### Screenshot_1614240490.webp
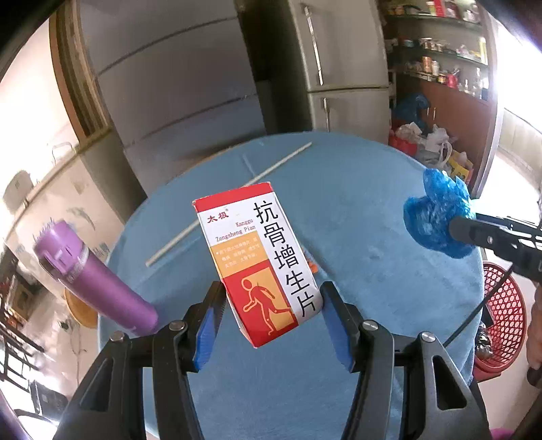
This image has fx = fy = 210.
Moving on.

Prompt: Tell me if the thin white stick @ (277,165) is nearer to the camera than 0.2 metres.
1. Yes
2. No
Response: 2. No

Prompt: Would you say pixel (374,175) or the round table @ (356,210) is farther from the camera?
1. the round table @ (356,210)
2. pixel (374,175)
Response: 2. pixel (374,175)

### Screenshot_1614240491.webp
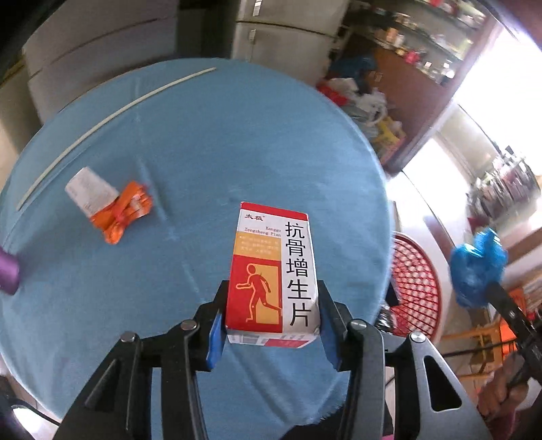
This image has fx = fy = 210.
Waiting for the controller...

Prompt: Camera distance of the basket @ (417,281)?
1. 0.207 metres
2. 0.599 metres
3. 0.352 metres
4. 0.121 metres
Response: 3. 0.352 metres

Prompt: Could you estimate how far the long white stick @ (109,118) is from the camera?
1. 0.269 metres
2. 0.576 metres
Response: 1. 0.269 metres

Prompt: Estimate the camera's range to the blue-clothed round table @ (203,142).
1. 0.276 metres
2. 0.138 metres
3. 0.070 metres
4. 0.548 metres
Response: 1. 0.276 metres

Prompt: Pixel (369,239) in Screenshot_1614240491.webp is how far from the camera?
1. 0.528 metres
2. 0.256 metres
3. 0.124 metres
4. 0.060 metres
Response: 2. 0.256 metres

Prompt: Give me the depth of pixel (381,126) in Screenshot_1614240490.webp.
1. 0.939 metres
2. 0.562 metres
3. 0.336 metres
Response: 1. 0.939 metres

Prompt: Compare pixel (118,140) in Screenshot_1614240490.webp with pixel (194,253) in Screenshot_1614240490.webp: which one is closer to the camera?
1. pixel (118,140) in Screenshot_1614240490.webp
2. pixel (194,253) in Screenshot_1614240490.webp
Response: 2. pixel (194,253) in Screenshot_1614240490.webp

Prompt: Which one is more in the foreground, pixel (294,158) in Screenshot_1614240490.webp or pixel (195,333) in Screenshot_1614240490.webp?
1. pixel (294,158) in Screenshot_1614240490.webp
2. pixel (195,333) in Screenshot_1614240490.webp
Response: 2. pixel (195,333) in Screenshot_1614240490.webp

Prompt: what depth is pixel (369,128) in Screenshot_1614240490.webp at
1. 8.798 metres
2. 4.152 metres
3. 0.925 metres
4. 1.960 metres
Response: 3. 0.925 metres

